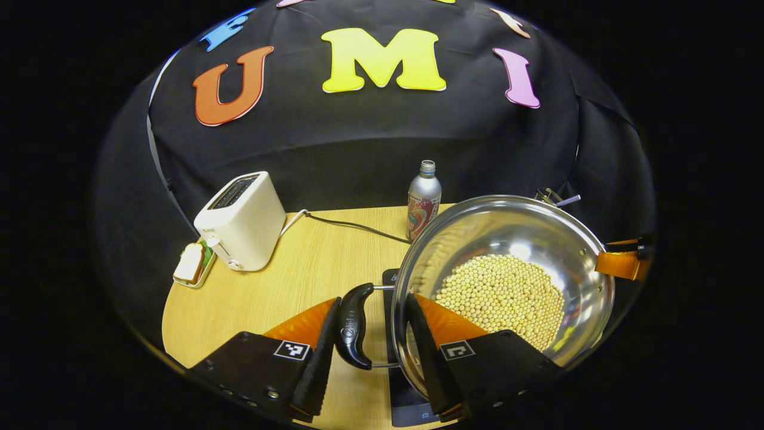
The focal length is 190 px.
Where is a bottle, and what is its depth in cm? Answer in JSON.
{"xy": [425, 184], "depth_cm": 30.5}
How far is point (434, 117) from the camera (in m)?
0.456
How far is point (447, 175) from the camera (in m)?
0.573
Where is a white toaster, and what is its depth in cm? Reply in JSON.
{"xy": [240, 218], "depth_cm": 27.0}
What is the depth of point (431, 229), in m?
0.185
